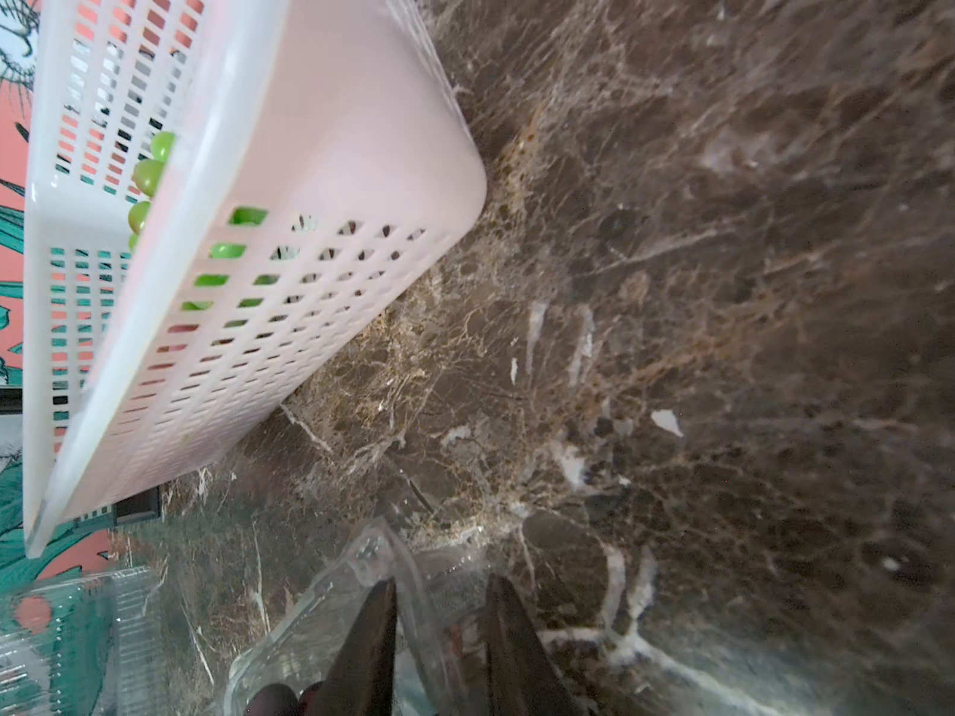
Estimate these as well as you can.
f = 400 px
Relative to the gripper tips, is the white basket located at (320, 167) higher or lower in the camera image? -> The white basket located at (320, 167) is higher in the camera image.
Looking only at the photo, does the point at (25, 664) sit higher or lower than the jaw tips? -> The point at (25, 664) is lower in the photo.
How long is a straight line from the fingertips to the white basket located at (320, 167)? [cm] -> Estimated at 9.2 cm.
